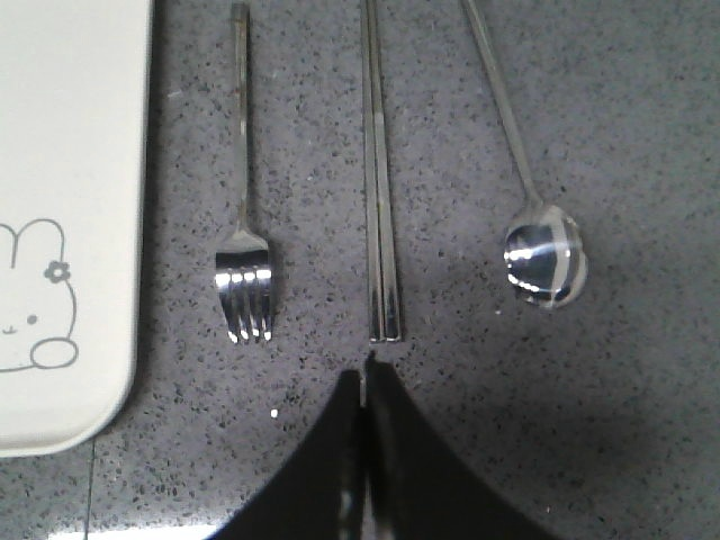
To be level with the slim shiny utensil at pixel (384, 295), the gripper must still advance 13 centimeters.
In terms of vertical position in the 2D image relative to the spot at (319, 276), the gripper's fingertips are further down.
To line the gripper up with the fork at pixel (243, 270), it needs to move 5 centimeters left.
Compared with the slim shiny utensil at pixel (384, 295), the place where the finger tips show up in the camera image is lower.
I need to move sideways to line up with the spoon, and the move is 8 centimeters right.
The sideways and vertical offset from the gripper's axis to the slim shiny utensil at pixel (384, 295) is 1 centimeter right and 3 centimeters down.
